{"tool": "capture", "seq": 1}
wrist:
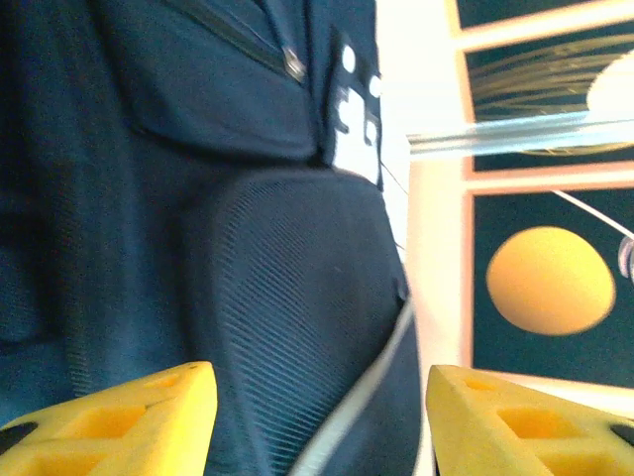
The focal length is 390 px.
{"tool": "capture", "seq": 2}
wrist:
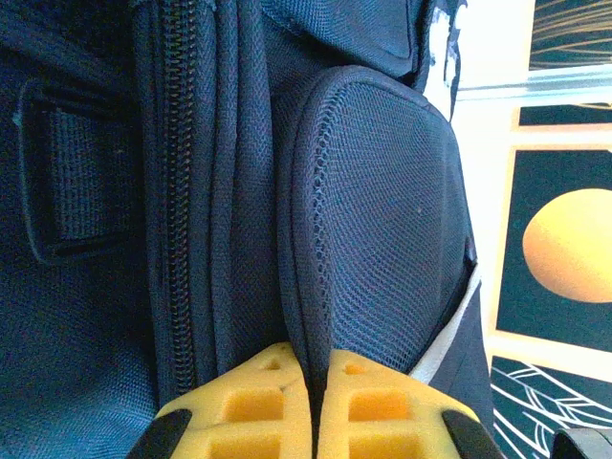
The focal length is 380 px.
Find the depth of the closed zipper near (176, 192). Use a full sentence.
In camera coordinates, the closed zipper near (176, 192) has a depth of 8.5 cm.
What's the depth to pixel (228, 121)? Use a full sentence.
From the look of it, pixel (228, 121) is 8.5 cm from the camera.
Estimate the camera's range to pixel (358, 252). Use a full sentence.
Pixel (358, 252) appears at a camera distance of 11.0 cm.
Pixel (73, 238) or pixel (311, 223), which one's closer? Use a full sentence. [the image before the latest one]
Between pixel (311, 223) and pixel (73, 238), the lens is nearest to pixel (73, 238).
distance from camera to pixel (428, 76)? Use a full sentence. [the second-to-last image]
Pixel (428, 76) is at a depth of 57.2 cm.
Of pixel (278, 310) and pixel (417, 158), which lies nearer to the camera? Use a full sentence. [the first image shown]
Between pixel (417, 158) and pixel (278, 310), the nearer to the camera turns out to be pixel (278, 310).
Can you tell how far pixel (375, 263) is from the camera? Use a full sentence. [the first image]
The distance between the lens and pixel (375, 263) is 25.0 cm.
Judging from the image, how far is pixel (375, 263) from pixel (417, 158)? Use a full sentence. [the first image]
The distance separating pixel (375, 263) and pixel (417, 158) is roughly 57.5 cm.
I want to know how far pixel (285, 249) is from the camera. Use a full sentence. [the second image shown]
From the lens, pixel (285, 249) is about 8.9 cm away.
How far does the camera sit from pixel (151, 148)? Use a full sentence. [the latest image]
Relative to the camera, pixel (151, 148) sits at a depth of 8.6 cm.
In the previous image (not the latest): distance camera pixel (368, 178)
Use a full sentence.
Pixel (368, 178) is at a depth of 27.5 cm.
